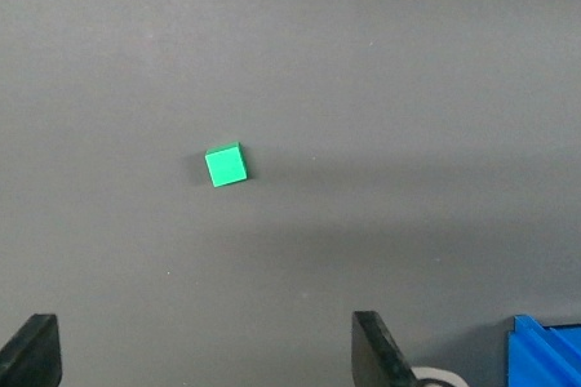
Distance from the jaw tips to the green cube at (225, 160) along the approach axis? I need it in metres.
0.357 m
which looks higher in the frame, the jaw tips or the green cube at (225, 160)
the green cube at (225, 160)
